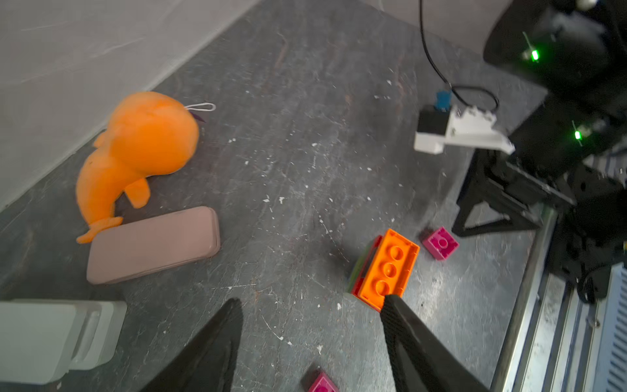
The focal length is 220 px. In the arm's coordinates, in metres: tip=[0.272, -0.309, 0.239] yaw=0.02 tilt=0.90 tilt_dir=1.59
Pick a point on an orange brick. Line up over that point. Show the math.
Orange brick: at (388, 267)
Spot straight below the gripper: (313, 300)
Gap right in the picture ~ 0.068 m
Gap up in the picture ~ 0.028 m
Picture right, in the arm's axes = (cos(yaw), sin(yaw)) = (cos(0.02), sin(0.02)) = (1.000, 0.020)
Picture up, in the arm's axes = (-sin(yaw), cos(yaw)) = (-0.020, 1.000)
Move = gap right * picture right + gap up * picture up = 0.068 * (1.000, 0.020) + 0.028 * (-0.020, 1.000) = (0.067, 0.029) m
New position = tip + move = (0.272, -0.309) + (0.067, 0.029) = (0.339, -0.280) m
Distance to move = sqrt(0.067**2 + 0.029**2) = 0.073 m
Already lined up (within 0.02 m)? 0.073 >= 0.02, so no
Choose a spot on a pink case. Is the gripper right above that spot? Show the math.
Pink case: at (153, 245)
Spot straight below the gripper: (313, 300)
Gap right in the picture ~ -0.216 m
Gap up in the picture ~ 0.065 m
Picture right, in the arm's axes = (cos(yaw), sin(yaw)) = (cos(0.02), sin(0.02)) = (1.000, 0.020)
Picture up, in the arm's axes = (-sin(yaw), cos(yaw)) = (-0.020, 1.000)
Move = gap right * picture right + gap up * picture up = -0.216 * (1.000, 0.020) + 0.065 * (-0.020, 1.000) = (-0.217, 0.061) m
New position = tip + move = (0.272, -0.309) + (-0.217, 0.061) = (0.055, -0.248) m
Distance to move = sqrt((-0.217)**2 + 0.061**2) = 0.225 m
Lined up (within 0.02 m)? 0.225 >= 0.02, so no
